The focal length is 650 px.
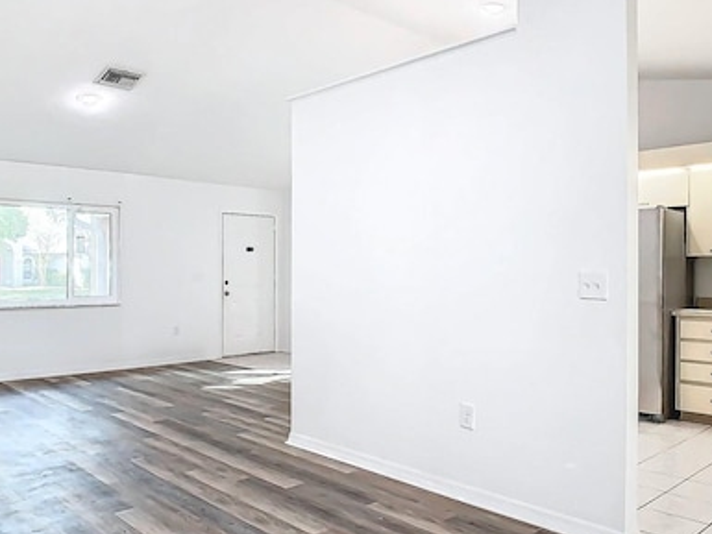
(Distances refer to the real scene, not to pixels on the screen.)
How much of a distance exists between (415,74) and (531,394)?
1.80m

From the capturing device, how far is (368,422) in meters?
3.85

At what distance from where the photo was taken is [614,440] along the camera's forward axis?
279 cm

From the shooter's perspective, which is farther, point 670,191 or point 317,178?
point 670,191

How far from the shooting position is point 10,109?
572 centimetres

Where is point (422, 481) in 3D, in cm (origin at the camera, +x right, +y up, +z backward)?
(36, -116, -350)

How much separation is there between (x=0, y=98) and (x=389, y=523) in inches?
191

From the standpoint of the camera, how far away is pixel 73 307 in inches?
282

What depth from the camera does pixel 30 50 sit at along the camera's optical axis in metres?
4.89

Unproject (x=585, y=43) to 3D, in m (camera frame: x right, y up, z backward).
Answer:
(0.99, 0.97, -2.93)

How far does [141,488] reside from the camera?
3.40 metres

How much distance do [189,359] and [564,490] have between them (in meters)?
6.15

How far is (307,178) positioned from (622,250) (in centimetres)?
216

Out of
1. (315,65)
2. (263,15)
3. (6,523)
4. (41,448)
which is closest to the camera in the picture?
(6,523)

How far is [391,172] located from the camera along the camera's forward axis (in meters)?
3.75

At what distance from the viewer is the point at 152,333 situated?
787 cm

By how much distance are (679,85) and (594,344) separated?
3.46 metres

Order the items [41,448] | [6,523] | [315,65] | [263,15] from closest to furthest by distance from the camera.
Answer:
[6,523] < [41,448] < [263,15] < [315,65]

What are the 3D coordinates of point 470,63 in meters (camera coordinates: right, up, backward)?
(0.57, 1.02, -3.35)

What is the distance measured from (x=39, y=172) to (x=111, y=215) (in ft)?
3.01

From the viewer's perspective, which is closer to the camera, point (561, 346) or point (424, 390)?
point (561, 346)

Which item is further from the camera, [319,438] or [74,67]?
[74,67]

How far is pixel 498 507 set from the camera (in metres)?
3.14
